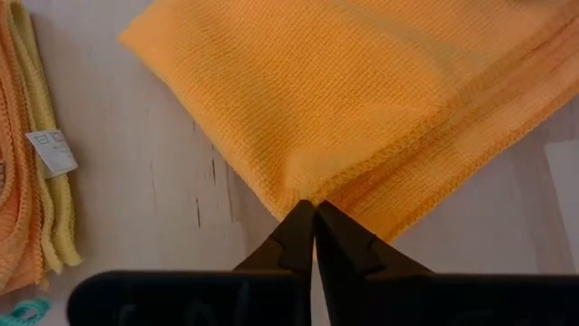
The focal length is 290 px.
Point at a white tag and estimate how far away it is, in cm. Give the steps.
Location: (49, 141)
Edge pixels: (43, 131), (62, 173)
Size in pixels = √((62 − 43)² + (173 − 131)²) = 46 px
Actual size ≈ 2.1 cm
Distance = focal length × actual size ÷ size in pixels = 290 × 2.1 ÷ 46 = 13.2 cm
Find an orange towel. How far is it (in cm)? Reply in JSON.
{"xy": [356, 99], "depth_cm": 12.0}
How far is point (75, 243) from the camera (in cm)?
14.9
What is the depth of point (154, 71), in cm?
13.5
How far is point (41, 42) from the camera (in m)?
0.161
